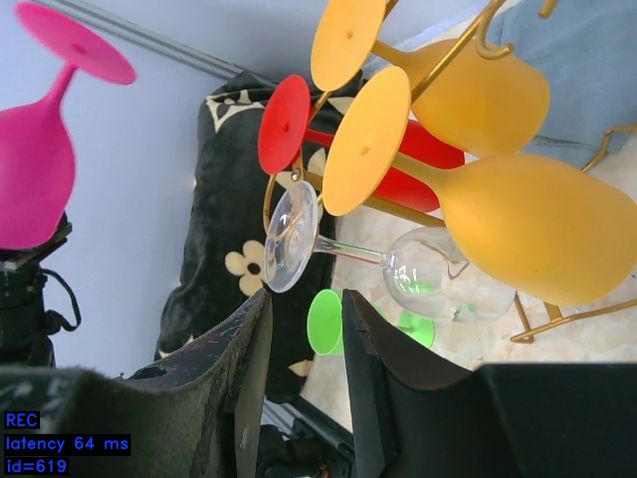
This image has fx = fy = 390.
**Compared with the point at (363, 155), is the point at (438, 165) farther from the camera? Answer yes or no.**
yes

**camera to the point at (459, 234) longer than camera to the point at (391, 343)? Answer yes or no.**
yes

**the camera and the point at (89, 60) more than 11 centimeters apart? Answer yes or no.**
yes

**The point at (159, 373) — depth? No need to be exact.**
approximately 7 centimeters

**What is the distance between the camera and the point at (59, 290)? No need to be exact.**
approximately 77 centimeters

